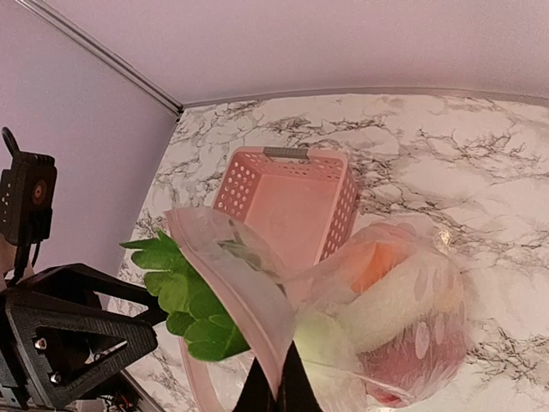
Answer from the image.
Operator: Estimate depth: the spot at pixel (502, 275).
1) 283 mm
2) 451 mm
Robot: 1
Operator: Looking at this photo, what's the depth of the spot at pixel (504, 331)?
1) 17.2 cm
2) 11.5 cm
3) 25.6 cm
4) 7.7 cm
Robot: 3
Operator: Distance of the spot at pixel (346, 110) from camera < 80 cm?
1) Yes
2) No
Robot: 1
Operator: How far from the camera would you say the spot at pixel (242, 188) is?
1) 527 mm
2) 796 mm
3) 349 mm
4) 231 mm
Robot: 1
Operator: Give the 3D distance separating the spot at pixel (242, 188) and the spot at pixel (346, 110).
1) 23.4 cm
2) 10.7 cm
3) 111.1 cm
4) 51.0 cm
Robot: 1
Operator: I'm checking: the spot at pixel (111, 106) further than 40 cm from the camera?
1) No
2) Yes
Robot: 2
